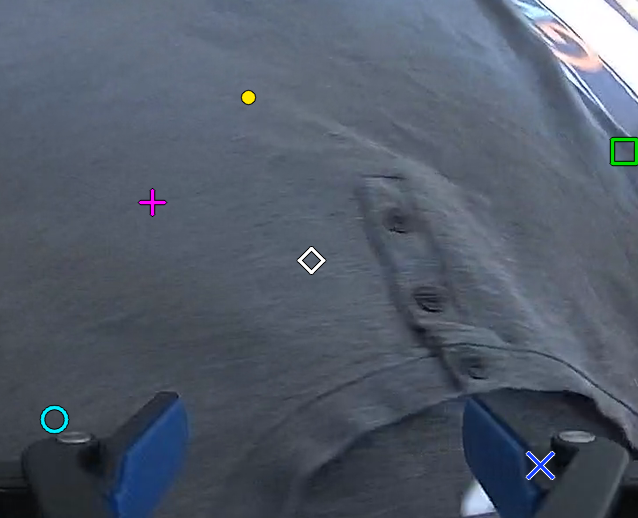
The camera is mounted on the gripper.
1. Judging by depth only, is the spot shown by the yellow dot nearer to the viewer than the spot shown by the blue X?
No.
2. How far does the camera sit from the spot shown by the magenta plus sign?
24.5 centimetres.
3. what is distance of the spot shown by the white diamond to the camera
24.4 centimetres.
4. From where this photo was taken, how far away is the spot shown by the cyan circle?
17.5 centimetres.
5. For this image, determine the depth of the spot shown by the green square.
38.0 centimetres.
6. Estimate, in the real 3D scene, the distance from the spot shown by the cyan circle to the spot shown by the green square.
35.7 centimetres.
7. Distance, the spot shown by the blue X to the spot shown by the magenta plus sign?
18.8 centimetres.
